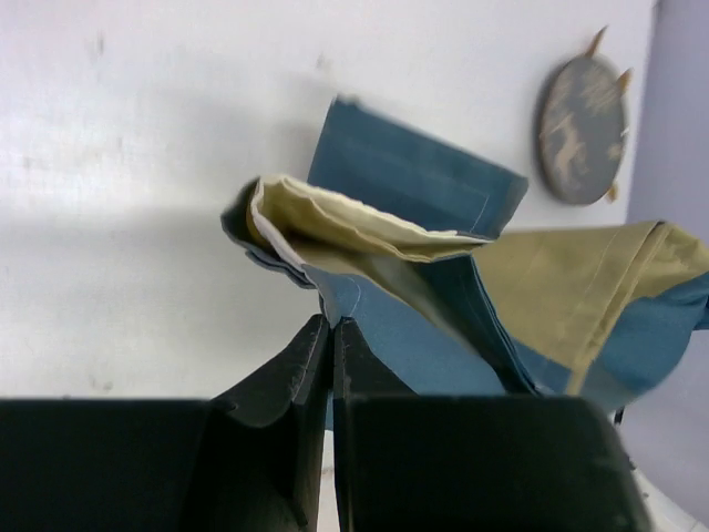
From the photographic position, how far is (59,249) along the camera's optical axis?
0.329m

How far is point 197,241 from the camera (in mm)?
379

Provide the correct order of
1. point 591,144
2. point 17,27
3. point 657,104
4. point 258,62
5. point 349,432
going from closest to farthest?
point 349,432 → point 17,27 → point 258,62 → point 591,144 → point 657,104

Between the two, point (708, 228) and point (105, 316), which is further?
point (708, 228)

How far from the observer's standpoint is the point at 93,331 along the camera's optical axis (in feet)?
1.149

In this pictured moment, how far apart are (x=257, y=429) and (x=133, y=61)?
14.85 inches

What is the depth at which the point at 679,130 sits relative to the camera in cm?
73.7

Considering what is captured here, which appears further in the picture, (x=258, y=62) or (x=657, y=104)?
(x=657, y=104)

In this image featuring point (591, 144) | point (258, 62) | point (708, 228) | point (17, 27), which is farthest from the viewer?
point (708, 228)

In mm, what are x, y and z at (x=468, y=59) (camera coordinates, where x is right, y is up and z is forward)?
(138, 250, 503)

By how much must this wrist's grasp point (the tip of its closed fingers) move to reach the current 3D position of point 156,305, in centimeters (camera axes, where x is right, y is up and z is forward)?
(-16.1, -1.1, 22.3)

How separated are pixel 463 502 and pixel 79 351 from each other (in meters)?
0.394

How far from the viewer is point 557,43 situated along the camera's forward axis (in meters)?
0.581

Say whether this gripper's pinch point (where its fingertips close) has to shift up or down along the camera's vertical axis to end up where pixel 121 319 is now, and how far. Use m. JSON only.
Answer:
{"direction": "down", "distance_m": 0.022}

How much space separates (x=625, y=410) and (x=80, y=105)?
98.1cm

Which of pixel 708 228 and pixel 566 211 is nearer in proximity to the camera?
pixel 566 211

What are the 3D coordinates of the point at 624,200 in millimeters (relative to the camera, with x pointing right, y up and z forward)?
(468, 124, 731)

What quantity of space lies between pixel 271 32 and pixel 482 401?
42.3cm

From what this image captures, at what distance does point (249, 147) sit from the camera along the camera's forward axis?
389 millimetres

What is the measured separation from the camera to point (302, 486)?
0.066m

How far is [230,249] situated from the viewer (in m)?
0.396

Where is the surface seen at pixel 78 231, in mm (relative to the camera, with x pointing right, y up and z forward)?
(-211, 32, 333)

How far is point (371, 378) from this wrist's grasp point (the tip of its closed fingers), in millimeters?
63

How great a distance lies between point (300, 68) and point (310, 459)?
401 millimetres

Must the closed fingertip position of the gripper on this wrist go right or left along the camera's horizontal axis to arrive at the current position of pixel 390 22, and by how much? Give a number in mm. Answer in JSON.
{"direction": "right", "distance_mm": 47}

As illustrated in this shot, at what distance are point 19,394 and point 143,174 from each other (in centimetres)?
19.5

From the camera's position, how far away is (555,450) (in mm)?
31
